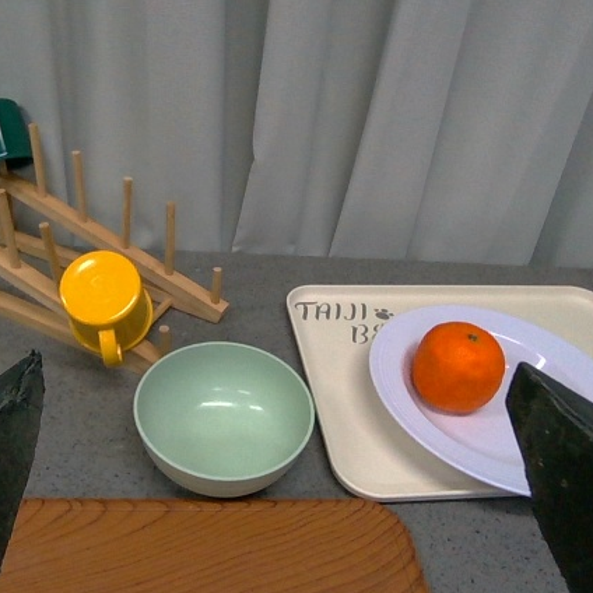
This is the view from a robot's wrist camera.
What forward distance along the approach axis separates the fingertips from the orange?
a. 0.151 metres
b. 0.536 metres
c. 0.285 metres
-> c
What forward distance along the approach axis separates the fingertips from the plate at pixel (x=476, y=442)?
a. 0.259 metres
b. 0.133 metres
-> a
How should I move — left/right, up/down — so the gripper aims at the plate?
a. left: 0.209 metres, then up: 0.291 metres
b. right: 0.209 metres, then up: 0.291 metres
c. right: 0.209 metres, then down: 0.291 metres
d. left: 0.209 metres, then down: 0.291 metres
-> c
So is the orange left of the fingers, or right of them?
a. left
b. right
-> b
